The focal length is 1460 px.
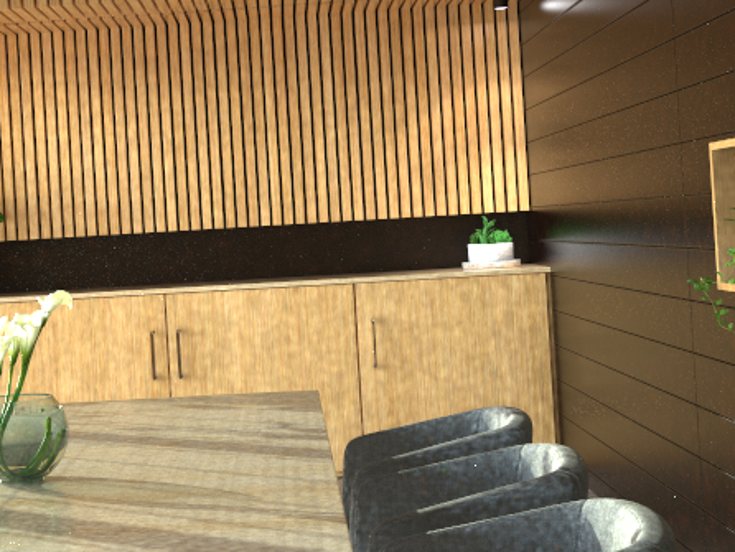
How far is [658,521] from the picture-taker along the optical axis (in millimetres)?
3285

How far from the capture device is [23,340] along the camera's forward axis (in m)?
4.15

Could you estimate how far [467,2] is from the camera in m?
9.92

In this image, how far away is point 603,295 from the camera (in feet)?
26.2

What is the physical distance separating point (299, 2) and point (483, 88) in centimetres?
149

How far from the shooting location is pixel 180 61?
33.2 feet

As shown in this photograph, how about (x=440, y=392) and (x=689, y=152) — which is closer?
(x=689, y=152)

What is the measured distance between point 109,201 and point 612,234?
12.4 feet

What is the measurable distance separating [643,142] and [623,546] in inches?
150

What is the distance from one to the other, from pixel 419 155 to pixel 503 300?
52.8 inches

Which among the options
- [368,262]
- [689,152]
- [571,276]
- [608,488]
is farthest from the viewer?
[368,262]

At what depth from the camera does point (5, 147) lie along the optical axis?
9.88 m

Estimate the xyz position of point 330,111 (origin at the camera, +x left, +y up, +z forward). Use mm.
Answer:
(255, 1128, 9995)

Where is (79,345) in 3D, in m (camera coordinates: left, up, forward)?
(1.86, -0.45, 9.35)

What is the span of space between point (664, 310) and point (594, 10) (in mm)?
1842

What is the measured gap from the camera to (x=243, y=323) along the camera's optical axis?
30.9ft

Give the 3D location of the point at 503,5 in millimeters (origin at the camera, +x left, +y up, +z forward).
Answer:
(-866, 1739, 9491)

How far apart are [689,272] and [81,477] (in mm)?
3062

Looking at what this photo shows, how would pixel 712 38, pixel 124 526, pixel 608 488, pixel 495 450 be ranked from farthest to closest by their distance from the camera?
1. pixel 608 488
2. pixel 712 38
3. pixel 495 450
4. pixel 124 526

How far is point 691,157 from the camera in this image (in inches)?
242

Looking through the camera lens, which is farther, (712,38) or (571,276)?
(571,276)

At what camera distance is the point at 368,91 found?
1021 centimetres

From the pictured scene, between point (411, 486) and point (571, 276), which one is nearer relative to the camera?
point (411, 486)
